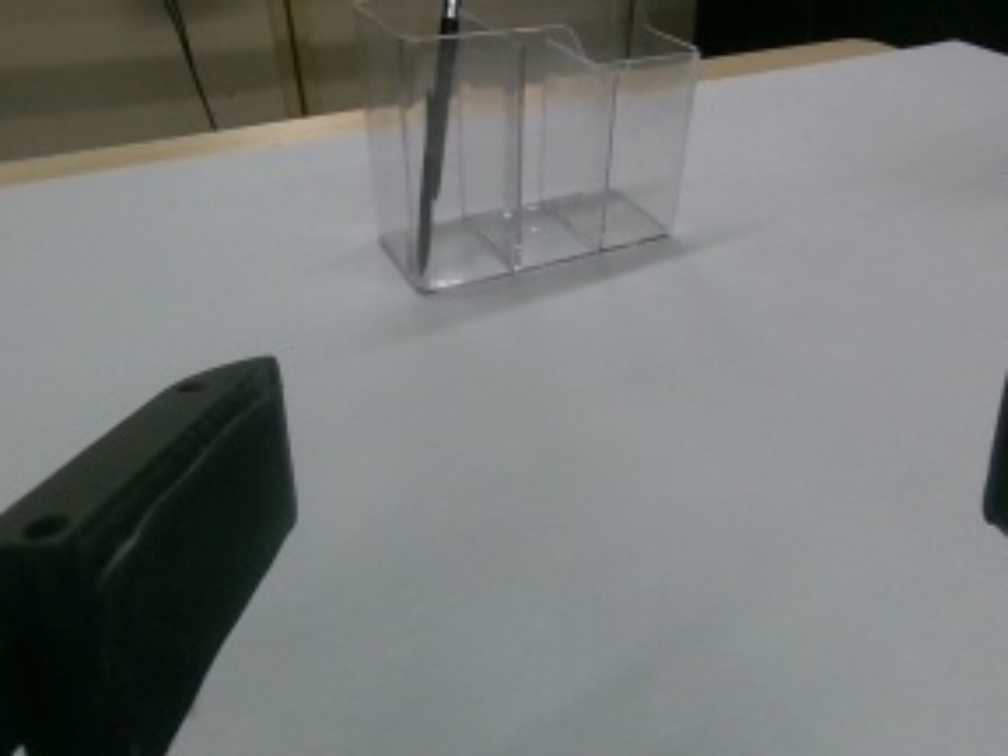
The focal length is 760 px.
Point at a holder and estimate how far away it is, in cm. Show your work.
Pixel: (572, 82)
Endpoints: (373, 147), (686, 114)
Apparent span = √((686 - 373)² + (147 - 114)²) = 315 px
Actual span ≈ 12.9 cm
Depth = focal length × actual span / apparent span = 760 × 12.9 / 315 = 31.1 cm
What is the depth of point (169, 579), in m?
0.068
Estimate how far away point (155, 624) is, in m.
0.066
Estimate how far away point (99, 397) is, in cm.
24.8
